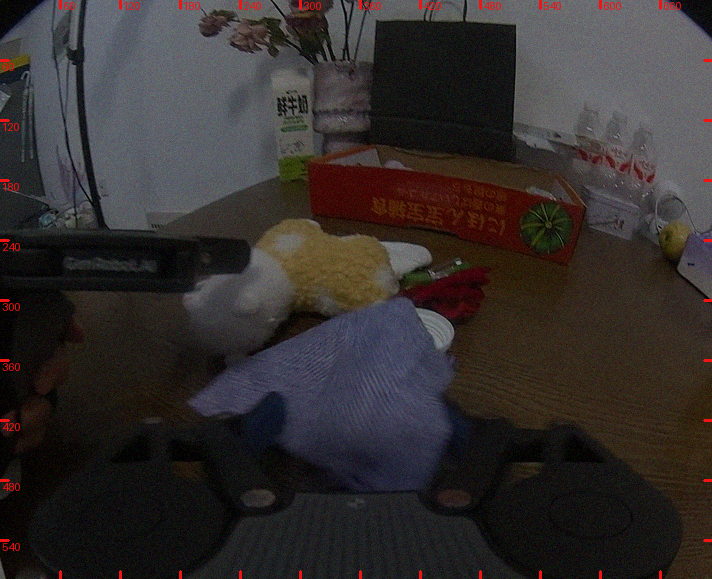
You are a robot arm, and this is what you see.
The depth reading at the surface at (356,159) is 51 cm.
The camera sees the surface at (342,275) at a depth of 20 cm.
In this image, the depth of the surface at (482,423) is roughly 9 cm.
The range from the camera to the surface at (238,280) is 18 cm.
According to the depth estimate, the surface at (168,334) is 22 cm from the camera.
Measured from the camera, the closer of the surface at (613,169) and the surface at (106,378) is the surface at (106,378).
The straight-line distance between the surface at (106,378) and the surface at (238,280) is 12 cm.
